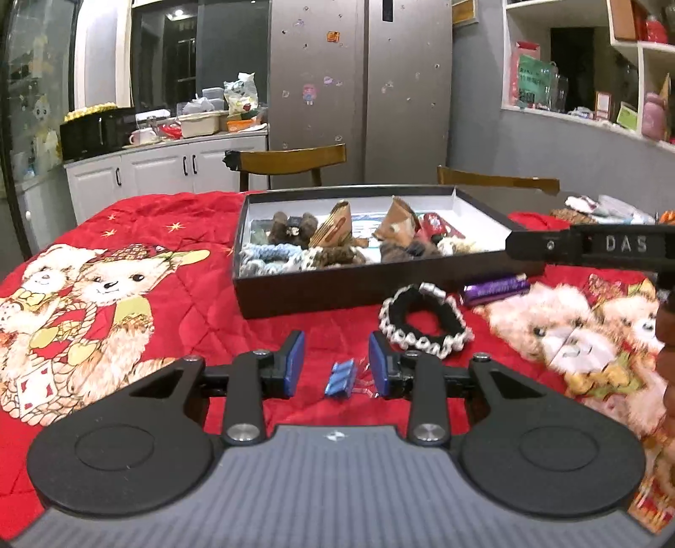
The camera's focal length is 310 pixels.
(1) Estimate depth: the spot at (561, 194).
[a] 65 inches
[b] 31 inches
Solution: [b] 31 inches
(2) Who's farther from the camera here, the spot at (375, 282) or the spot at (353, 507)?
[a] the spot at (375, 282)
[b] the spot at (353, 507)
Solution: [a] the spot at (375, 282)
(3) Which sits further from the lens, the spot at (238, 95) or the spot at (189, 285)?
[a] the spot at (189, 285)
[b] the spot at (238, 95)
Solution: [b] the spot at (238, 95)
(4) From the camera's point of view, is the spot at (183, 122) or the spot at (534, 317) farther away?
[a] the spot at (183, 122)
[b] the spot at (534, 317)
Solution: [a] the spot at (183, 122)
